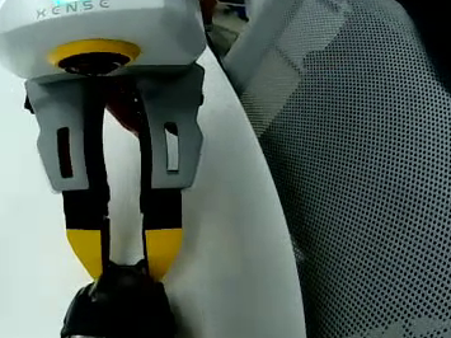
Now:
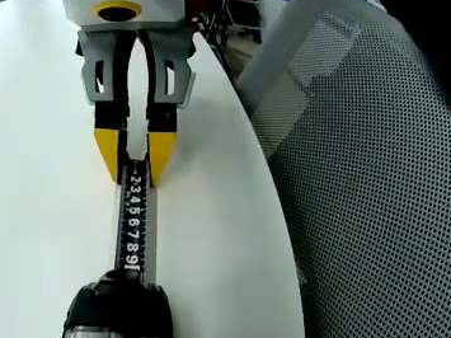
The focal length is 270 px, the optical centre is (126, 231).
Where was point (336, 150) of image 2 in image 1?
[330, 130]
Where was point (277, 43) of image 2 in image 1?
[266, 22]
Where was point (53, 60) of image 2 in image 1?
hidden
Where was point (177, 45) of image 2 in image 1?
moved
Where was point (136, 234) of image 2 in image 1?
moved
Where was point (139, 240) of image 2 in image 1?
moved
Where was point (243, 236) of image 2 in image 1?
[239, 224]
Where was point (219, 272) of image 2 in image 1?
[216, 263]
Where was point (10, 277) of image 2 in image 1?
[4, 282]
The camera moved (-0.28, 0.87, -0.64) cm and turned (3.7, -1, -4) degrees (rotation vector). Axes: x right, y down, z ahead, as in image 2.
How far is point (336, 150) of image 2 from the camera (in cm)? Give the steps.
Same point in image 1: (330, 130)
Lens distortion: too large to triangulate
Depth ≈ 17.8 cm
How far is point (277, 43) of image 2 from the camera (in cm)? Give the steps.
Same point in image 1: (266, 22)
Lens distortion: too large to triangulate
Depth ≈ 23.8 cm
